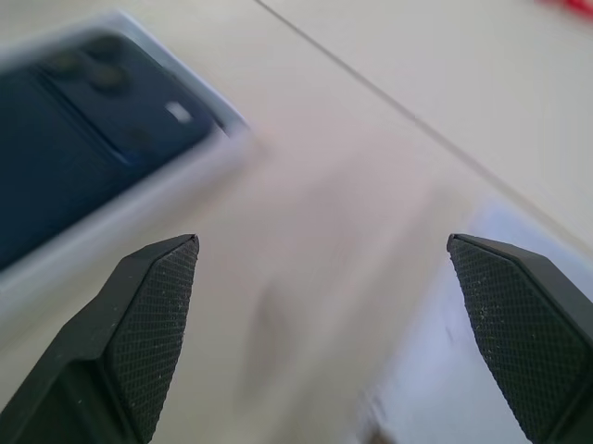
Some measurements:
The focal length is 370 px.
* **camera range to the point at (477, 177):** 20 centimetres.
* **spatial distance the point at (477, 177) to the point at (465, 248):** 12 centimetres.
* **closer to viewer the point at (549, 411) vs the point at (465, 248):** The point at (549, 411).
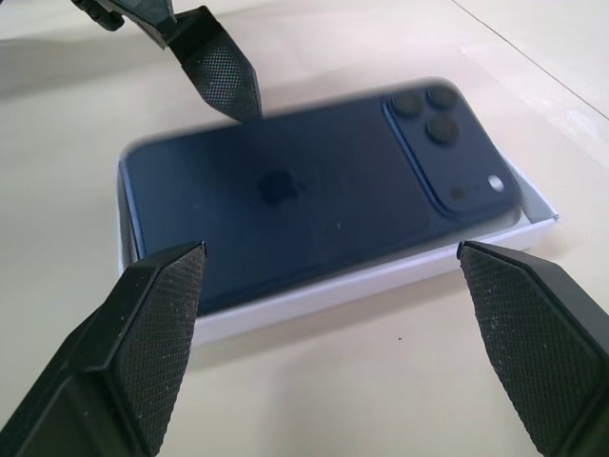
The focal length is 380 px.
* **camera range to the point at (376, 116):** 20 centimetres.
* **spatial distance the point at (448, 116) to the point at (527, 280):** 15 centimetres.
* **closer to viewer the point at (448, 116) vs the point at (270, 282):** The point at (270, 282).
